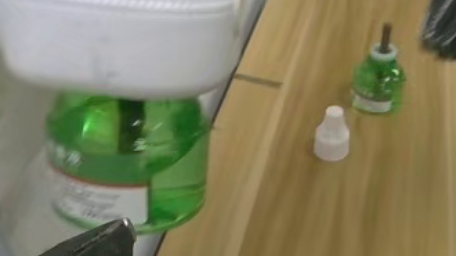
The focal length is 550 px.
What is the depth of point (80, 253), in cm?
8.6
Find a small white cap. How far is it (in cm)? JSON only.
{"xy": [333, 134], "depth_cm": 40.9}
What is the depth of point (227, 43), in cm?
14.0
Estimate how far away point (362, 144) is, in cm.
43.5
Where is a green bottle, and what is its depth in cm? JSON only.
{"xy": [379, 79], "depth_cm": 43.9}
